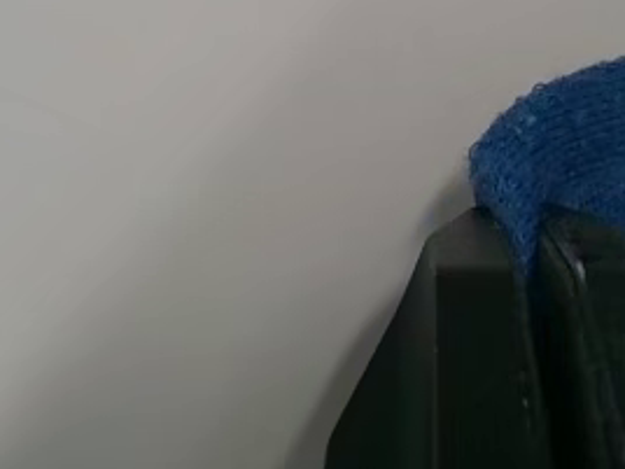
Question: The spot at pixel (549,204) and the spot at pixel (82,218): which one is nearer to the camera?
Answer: The nearer one is the spot at pixel (549,204).

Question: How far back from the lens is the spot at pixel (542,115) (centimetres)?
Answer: Looks like 10 cm.

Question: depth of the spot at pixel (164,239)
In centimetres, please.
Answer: Estimated at 11 cm.

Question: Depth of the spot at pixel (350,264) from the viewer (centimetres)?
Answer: The spot at pixel (350,264) sits about 11 cm away.

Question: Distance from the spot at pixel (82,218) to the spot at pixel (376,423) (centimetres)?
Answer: Just about 6 cm.

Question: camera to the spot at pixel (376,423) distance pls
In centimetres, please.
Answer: Looks like 7 cm.

